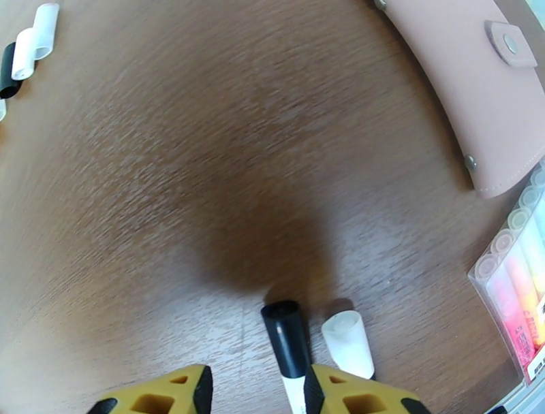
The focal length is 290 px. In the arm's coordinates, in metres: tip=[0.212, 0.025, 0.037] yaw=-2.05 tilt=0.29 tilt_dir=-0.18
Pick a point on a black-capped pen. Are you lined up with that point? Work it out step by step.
Black-capped pen: at (286, 334)
Going straight down, the gripper lands at: (275, 342)
Error right in the picture ≈ 0.005 m
Error up in the picture ≈ 0.004 m
Picture right, in the arm's axes = (cos(yaw), sin(yaw)) = (cos(-2.05), sin(-2.05)) = (-0.461, -0.887)
Picture up, in the arm's axes = (-sin(yaw), cos(yaw)) = (0.887, -0.461)
Move = error right · picture right + error up · picture up = 0.005 · (-0.461, -0.887) + 0.004 · (0.887, -0.461) = (0.001, -0.006) m
New position = tip + move = (0.212, 0.025) + (0.001, -0.006) = (0.213, 0.019) m
Length of the move = √(0.001² + (-0.006)²) = 0.006 m
Lined up (within 0.02 m)? 0.006 < 0.02, so yes
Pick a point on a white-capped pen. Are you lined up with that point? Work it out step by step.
White-capped pen: at (347, 344)
Going straight down, the gripper lands at: (275, 342)
Error right in the picture ≈ 0.029 m
Error up in the picture ≈ -0.001 m
Picture right, in the arm's axes = (cos(yaw), sin(yaw)) = (cos(-2.05), sin(-2.05)) = (-0.461, -0.887)
Picture up, in the arm's axes = (-sin(yaw), cos(yaw)) = (0.887, -0.461)
Move = error right · picture right + error up · picture up = 0.029 · (-0.461, -0.887) + (-0.001) · (0.887, -0.461) = (-0.014, -0.025) m
New position = tip + move = (0.212, 0.025) + (-0.014, -0.025) = (0.198, 0.000) m
Length of the move = √((-0.014)² + (-0.025)²) = 0.029 m
Lined up (within 0.02 m)? 0.029 ≥ 0.02, so no
